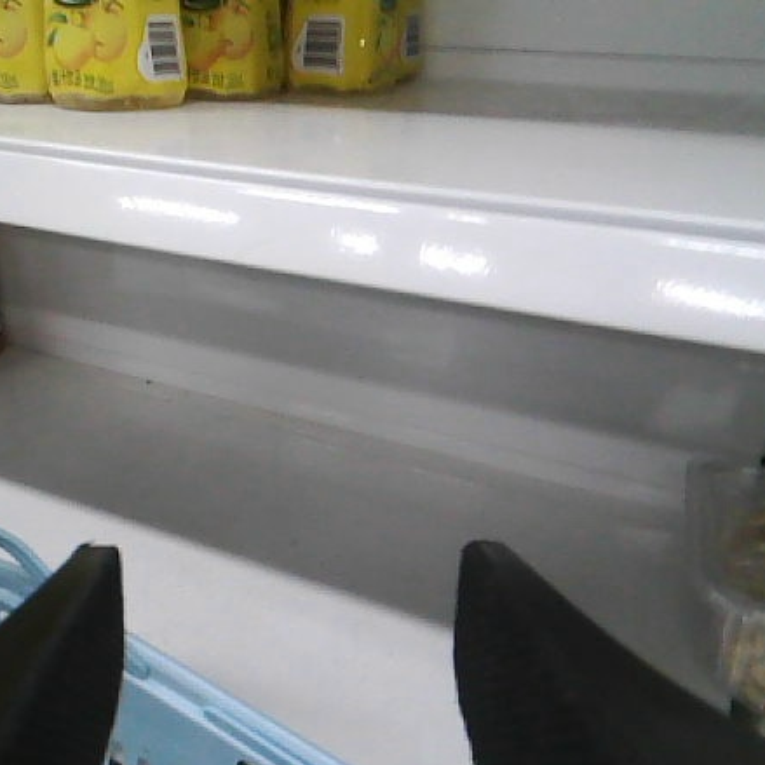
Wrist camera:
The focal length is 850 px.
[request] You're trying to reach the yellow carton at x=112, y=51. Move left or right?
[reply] left
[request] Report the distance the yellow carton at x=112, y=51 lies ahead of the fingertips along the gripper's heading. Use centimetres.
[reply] 33.5
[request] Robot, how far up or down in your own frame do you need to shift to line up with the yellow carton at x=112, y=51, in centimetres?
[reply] up: 7.7
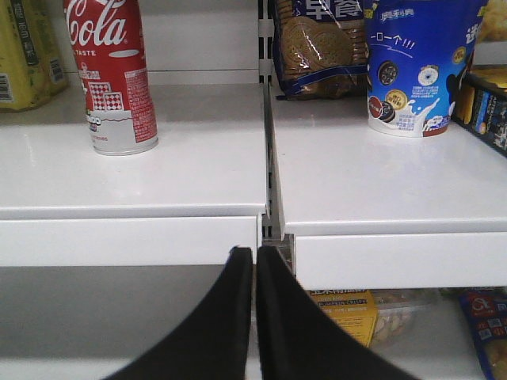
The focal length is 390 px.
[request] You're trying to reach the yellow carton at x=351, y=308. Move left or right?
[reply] right
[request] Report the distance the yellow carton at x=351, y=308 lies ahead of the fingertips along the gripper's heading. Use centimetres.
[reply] 25.1
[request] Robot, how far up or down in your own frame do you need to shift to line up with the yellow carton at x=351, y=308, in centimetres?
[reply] down: 21.9
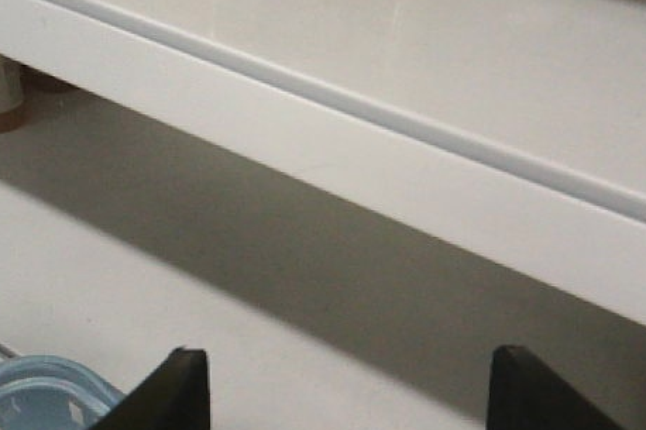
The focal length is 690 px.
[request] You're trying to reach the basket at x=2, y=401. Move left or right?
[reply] left
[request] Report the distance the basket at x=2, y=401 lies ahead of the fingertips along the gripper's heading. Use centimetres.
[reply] 17.2
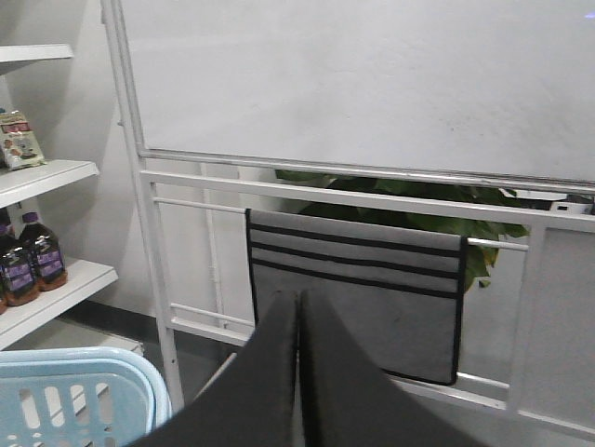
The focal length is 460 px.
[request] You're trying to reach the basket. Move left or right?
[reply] left
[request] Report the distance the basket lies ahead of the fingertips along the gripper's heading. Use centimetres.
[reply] 15.6
